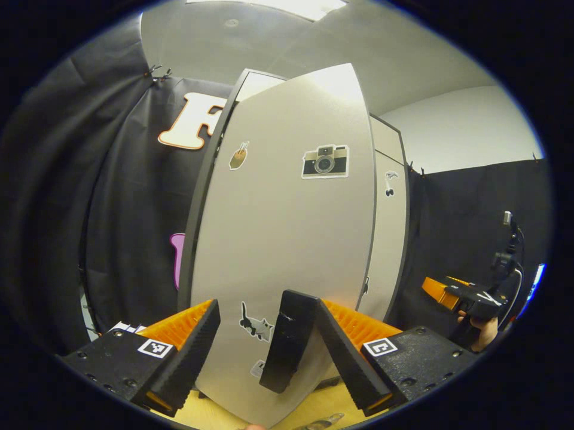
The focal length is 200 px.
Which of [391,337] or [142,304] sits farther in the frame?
[142,304]

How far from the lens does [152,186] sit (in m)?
0.49

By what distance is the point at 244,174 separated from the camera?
0.759 feet

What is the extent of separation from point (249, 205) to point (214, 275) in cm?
11.0

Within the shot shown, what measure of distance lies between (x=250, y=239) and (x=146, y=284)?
0.55 m

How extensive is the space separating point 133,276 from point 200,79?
940mm

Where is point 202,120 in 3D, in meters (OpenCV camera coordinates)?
(-0.290, -0.388, 0.560)

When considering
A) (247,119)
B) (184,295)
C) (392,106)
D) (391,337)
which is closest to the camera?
(391,337)

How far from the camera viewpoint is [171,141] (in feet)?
1.68

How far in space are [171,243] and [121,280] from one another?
254 millimetres

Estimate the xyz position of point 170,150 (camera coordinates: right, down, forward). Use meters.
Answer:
(-0.382, -0.251, 0.516)

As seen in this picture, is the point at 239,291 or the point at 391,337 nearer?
the point at 391,337

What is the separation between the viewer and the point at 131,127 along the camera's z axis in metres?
0.42

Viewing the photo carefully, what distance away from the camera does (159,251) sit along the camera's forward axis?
0.50m

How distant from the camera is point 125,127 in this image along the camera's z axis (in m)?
0.40

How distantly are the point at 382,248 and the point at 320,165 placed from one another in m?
0.33

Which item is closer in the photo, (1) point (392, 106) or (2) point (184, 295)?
(2) point (184, 295)

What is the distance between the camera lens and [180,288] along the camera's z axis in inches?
9.17

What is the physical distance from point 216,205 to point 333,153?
0.17 meters

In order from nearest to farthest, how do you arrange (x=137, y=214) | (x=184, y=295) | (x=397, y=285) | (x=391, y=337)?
(x=391, y=337)
(x=184, y=295)
(x=397, y=285)
(x=137, y=214)

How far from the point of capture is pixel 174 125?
518mm

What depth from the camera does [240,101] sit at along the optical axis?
31.9 cm

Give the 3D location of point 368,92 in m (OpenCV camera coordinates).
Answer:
(0.923, -1.486, 1.507)
